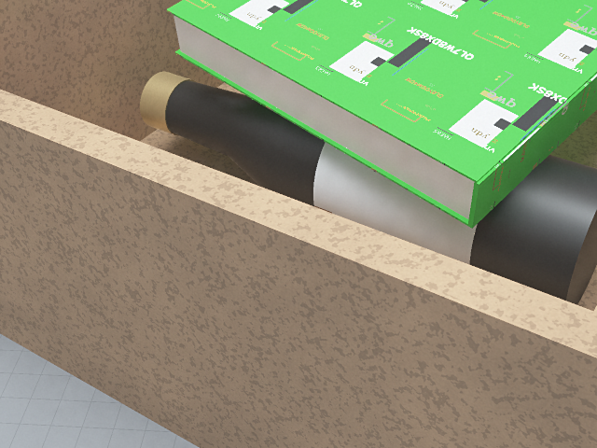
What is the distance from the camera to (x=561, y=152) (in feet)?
1.44

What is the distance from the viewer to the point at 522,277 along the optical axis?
322mm

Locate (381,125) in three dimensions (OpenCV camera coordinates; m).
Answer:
(0.031, -0.037, 0.310)

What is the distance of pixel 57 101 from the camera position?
1.305 ft

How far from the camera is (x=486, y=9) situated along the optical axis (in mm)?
357

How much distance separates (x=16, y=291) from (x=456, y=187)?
0.17 m

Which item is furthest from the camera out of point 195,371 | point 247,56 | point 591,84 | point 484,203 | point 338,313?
point 247,56

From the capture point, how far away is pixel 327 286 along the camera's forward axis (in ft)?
0.68

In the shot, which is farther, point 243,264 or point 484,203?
point 484,203

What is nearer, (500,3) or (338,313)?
(338,313)

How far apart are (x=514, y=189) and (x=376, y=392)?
13.1 centimetres

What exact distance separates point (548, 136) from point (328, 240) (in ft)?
0.49

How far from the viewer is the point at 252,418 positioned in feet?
0.88

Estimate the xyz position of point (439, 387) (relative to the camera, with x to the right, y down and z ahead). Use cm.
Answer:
(3.5, 4.1, 20.5)

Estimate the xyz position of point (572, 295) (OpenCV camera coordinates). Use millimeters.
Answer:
(108, 28, 326)

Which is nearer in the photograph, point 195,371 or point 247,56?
point 195,371

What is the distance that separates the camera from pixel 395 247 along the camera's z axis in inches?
7.91

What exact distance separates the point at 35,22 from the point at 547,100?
225 millimetres

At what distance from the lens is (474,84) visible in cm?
32.4

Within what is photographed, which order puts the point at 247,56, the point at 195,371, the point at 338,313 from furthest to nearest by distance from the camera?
the point at 247,56 > the point at 195,371 > the point at 338,313

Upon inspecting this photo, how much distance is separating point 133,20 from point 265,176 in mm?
118

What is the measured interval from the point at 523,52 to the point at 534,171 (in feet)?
0.17

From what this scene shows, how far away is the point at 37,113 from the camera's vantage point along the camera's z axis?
25.7cm
